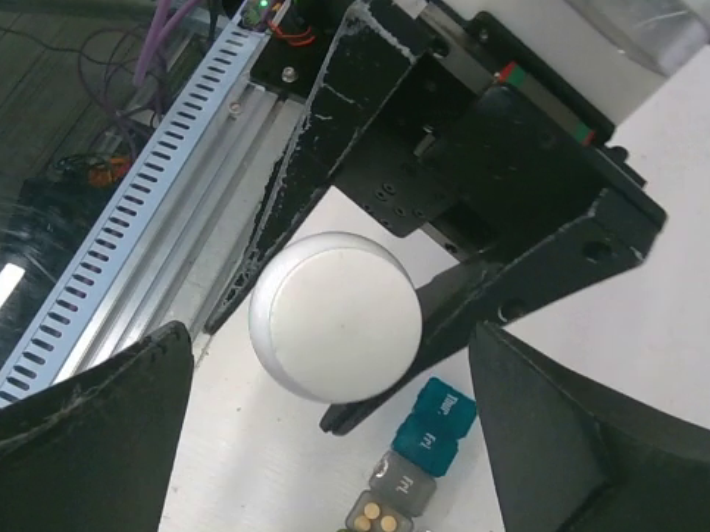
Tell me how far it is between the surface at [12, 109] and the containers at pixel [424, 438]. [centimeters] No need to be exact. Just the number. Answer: 44
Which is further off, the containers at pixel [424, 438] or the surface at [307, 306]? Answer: containers at pixel [424, 438]
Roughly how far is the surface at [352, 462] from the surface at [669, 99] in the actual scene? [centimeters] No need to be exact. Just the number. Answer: 43
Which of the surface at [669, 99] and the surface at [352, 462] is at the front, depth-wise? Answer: surface at [352, 462]
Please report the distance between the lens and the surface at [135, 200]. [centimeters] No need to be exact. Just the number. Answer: 46
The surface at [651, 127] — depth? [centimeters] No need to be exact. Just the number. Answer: 51
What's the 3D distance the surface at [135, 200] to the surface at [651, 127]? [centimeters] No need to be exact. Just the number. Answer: 45
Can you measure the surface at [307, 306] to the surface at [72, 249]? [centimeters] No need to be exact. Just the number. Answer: 36
